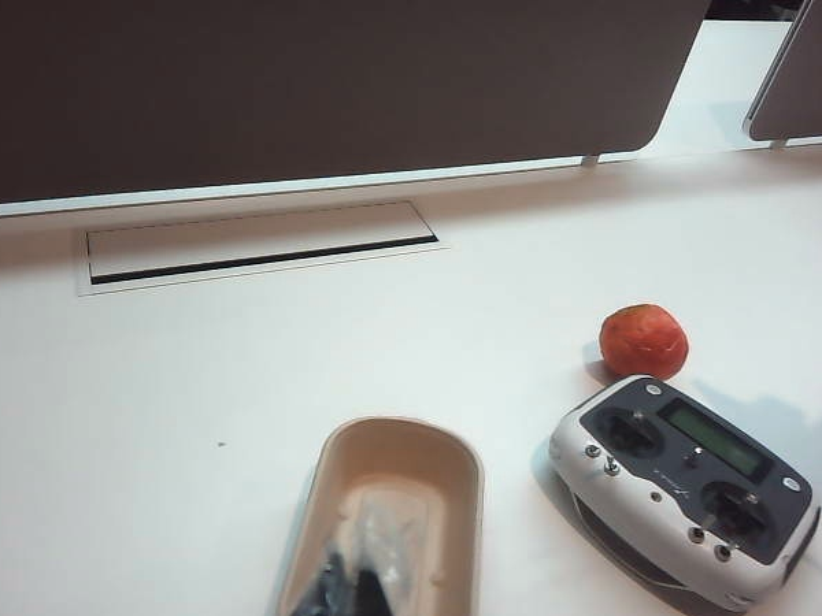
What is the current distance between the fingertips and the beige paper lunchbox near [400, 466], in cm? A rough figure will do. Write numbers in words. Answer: Thirty-eight centimetres.
